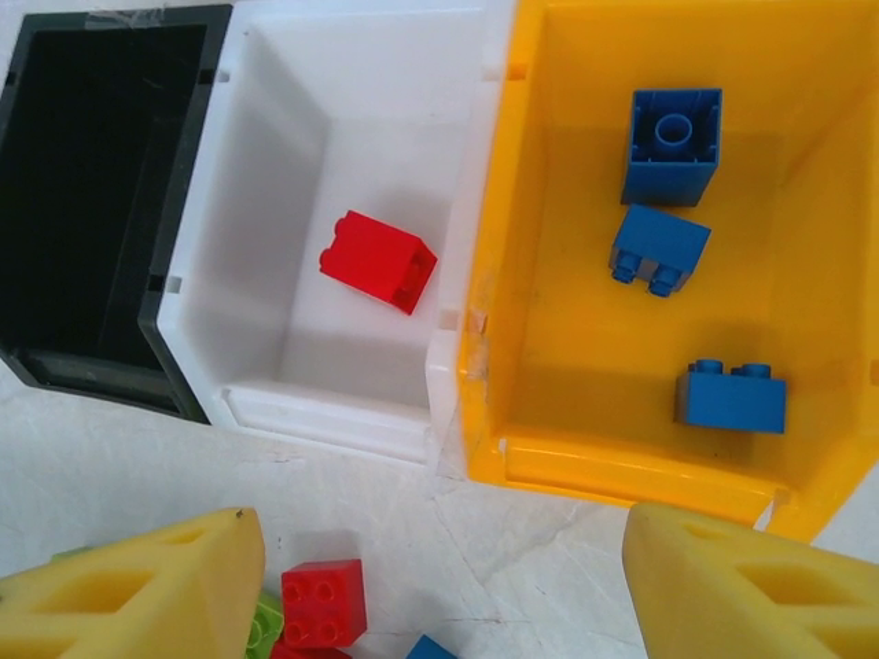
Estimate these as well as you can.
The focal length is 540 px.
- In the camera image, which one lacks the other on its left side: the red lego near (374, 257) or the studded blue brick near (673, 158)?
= the red lego
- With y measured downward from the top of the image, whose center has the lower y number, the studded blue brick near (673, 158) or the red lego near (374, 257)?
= the studded blue brick
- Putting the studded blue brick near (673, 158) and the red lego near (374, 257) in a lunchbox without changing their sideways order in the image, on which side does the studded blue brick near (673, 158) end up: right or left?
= right
